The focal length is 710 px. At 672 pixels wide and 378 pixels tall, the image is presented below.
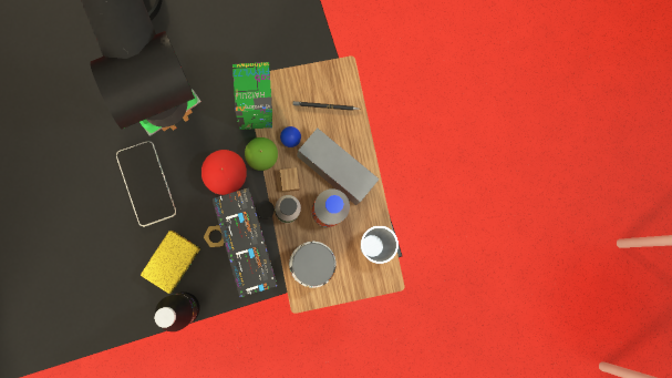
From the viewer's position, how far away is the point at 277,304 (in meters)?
2.139

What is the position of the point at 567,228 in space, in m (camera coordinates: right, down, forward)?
(0.718, 0.124, 2.241)

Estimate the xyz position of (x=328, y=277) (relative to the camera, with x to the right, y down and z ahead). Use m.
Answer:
(-0.014, 0.152, 1.228)

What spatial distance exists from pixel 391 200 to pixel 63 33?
1.152 meters

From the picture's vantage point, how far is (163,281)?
127.7 centimetres

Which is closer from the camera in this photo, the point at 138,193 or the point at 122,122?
the point at 122,122

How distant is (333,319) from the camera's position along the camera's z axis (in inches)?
84.62

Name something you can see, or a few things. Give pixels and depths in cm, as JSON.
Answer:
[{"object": "jar", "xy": [312, 264], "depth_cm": 122.9}, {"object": "bottle", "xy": [288, 208], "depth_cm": 123.1}, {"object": "box", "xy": [244, 242], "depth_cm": 110.7}]

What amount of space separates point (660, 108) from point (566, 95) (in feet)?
1.009

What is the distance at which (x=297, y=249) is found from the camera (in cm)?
124.6

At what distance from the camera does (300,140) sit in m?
1.340

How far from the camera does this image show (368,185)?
4.230 feet

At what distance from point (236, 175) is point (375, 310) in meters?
1.015

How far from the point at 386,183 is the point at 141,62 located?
140.5 cm

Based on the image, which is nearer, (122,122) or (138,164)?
(122,122)

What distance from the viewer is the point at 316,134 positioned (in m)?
1.291

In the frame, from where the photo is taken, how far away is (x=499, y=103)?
7.433ft
